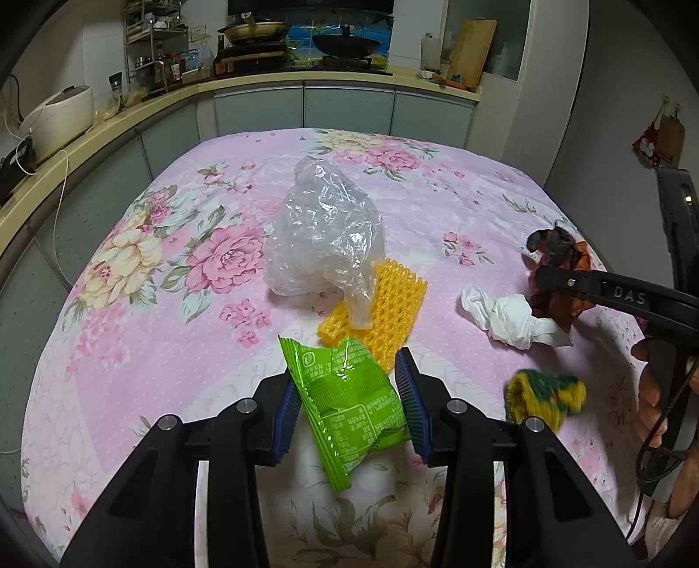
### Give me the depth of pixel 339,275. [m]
0.137 meters or so.

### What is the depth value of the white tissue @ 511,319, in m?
That's 0.165 meters.

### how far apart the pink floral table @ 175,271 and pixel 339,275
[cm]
They're about 15.2 centimeters apart.

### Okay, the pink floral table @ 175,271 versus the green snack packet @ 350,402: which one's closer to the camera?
The green snack packet is closer to the camera.

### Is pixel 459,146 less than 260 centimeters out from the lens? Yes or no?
yes

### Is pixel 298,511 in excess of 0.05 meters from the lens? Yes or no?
yes

